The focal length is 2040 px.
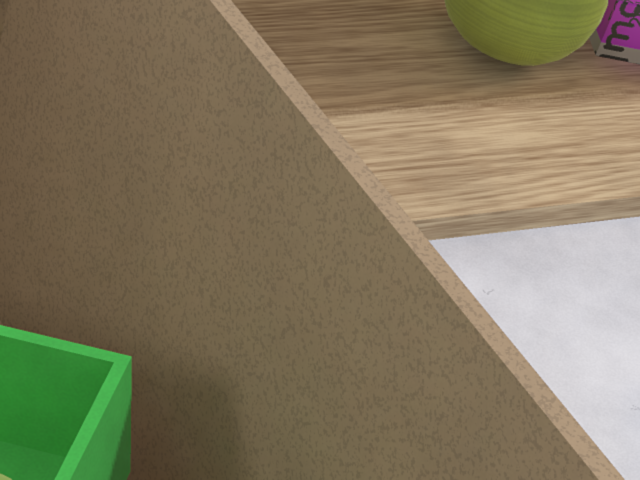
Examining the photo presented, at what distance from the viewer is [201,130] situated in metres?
0.546

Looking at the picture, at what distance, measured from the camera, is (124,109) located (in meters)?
0.581

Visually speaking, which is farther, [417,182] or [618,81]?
[618,81]

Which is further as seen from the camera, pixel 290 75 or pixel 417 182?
pixel 417 182

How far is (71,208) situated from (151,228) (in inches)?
1.96

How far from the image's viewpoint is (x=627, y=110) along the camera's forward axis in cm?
88.3

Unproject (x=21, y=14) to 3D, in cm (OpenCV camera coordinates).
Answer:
(-9.2, -7.0, 63.1)

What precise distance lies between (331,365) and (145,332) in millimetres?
96

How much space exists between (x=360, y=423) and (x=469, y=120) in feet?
1.177

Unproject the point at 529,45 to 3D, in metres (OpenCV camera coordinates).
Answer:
(0.088, -0.081, 0.856)

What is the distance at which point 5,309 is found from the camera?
665 mm

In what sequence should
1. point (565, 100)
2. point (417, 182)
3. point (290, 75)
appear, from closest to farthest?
point (290, 75)
point (417, 182)
point (565, 100)

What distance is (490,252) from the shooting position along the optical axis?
788 mm

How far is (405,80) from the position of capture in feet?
2.791

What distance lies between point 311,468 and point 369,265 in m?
0.062

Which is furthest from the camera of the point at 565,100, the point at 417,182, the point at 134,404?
the point at 565,100

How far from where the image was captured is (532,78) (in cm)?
88.2

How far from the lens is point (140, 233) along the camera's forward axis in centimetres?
58.1

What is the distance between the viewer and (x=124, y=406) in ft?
1.655

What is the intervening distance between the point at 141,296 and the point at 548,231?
26.8 cm

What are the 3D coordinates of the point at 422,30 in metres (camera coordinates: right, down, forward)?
(0.045, -0.091, 0.888)

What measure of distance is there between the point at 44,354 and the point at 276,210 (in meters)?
0.069

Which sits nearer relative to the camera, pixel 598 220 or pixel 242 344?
pixel 242 344
